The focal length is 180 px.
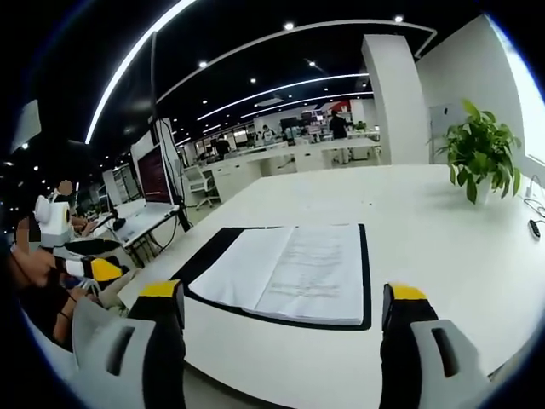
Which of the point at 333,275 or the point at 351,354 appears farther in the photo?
the point at 333,275

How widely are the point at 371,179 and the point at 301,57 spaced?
12.949 feet

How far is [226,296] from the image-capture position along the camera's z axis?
0.326 m

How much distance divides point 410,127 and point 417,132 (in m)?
0.155

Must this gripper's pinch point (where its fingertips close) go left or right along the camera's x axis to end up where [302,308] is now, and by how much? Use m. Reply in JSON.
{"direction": "right", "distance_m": 0.033}

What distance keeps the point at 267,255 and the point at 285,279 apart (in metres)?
0.104

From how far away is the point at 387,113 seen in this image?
2.013 meters

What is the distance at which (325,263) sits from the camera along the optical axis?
1.164 ft

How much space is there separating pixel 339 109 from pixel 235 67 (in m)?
3.846

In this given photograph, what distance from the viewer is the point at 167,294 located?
0.339 feet

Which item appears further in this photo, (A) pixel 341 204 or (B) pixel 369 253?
(A) pixel 341 204

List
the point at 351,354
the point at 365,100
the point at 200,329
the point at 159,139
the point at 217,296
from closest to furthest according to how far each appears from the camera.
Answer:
the point at 351,354, the point at 200,329, the point at 217,296, the point at 159,139, the point at 365,100

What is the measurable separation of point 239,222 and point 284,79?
493.4cm

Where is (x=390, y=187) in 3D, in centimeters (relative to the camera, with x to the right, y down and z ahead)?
(47.6, -9.5, 67.0)

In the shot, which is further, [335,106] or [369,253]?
[335,106]

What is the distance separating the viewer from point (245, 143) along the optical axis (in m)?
5.616

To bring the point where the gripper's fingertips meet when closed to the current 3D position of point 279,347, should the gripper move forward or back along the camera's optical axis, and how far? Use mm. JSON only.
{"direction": "forward", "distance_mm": 89}

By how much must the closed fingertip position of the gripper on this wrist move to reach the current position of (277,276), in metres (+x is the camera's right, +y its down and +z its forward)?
(-0.010, 0.077, 0.227)

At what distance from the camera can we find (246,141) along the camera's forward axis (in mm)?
5616

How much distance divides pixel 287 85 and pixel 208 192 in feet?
12.207

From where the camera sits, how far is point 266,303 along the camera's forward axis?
290 millimetres

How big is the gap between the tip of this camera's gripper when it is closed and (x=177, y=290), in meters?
0.084

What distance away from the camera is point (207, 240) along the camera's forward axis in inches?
23.01

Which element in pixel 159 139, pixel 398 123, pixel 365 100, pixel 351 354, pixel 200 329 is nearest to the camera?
pixel 351 354

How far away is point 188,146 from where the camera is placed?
202.83 inches

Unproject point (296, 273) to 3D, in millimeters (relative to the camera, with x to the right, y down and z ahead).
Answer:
(34, 132, 348)

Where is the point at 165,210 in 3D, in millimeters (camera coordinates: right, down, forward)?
(-421, 4, 568)
